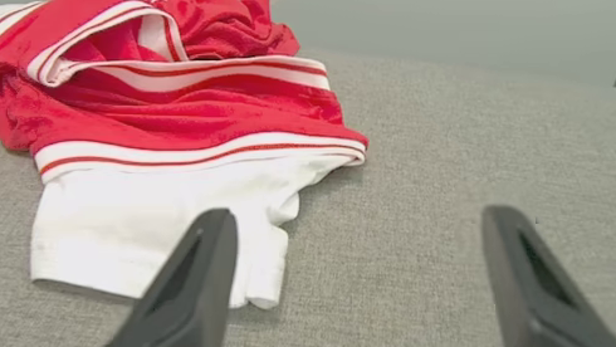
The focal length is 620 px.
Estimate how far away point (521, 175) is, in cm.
32.4
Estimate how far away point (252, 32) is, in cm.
41.2
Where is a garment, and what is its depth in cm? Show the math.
Pixel: (137, 79)
Edge pixels: (42, 196), (323, 67)
Size in the image = sqrt((323 - 42)^2 + (196 - 67)^2) = 309 px
Actual size: about 15.9 cm
Depth = focal length * actual size / size in the image = 620 * 15.9 / 309 = 31.9 cm
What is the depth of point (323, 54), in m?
0.46
